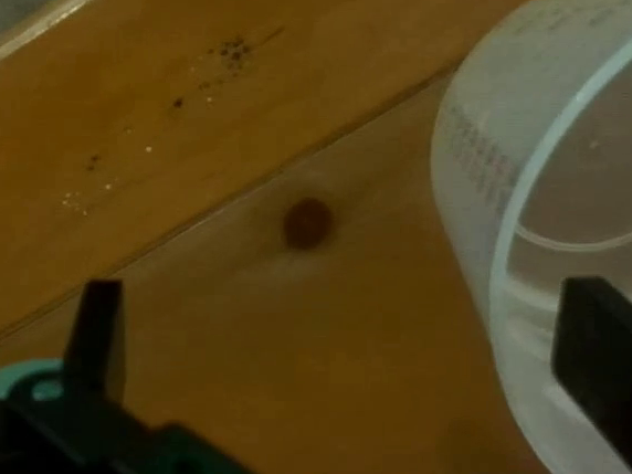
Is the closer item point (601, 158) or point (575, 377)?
point (575, 377)

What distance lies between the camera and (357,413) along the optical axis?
309 millimetres

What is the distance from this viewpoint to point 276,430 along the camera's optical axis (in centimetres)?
30.8

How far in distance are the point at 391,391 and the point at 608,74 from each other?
18.0cm

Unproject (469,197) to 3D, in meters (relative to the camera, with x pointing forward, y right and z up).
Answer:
(0.192, 0.034, 0.009)

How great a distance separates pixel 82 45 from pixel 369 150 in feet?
0.330

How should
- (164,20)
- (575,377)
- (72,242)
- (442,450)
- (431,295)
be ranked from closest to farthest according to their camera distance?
(575,377)
(164,20)
(72,242)
(431,295)
(442,450)

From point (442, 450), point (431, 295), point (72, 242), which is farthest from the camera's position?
point (442, 450)

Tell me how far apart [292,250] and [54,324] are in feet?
0.293

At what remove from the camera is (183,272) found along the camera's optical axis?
0.282 m

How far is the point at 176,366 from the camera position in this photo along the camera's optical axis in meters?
0.294

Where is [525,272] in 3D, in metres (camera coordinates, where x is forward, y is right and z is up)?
(0.283, 0.068, -0.011)

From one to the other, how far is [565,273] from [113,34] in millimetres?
169

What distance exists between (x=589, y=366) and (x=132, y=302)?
17.0 centimetres

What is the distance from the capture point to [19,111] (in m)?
0.257

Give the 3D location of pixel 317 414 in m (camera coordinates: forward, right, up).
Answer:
(0.307, 0.000, -0.066)

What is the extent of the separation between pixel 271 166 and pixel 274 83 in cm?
2.8

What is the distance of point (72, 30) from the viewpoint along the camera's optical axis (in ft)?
0.821

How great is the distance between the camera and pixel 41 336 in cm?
28.4

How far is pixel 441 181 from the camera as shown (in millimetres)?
242

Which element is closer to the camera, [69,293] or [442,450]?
[69,293]

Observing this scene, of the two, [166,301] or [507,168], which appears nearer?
[507,168]

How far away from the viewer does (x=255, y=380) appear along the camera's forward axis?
0.300m
